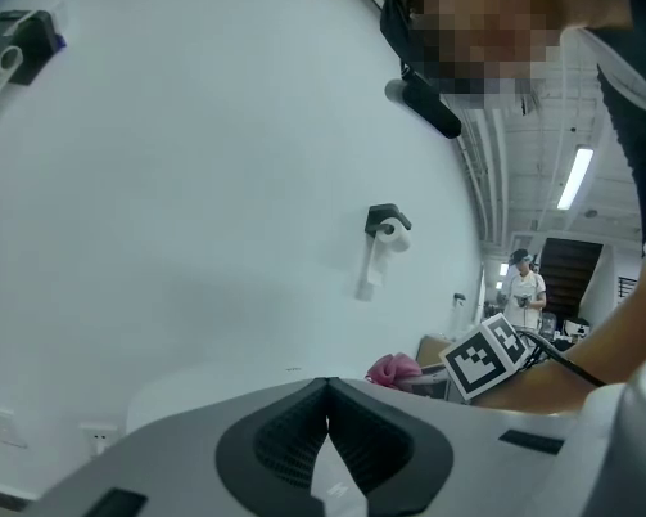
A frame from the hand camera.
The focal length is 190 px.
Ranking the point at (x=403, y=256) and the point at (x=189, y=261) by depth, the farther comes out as the point at (x=403, y=256).
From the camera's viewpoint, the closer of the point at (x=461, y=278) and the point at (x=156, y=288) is the point at (x=156, y=288).
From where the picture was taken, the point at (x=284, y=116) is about 44 centimeters away.
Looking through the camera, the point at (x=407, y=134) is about 91 centimeters away.
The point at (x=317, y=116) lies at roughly 51 centimeters from the camera.
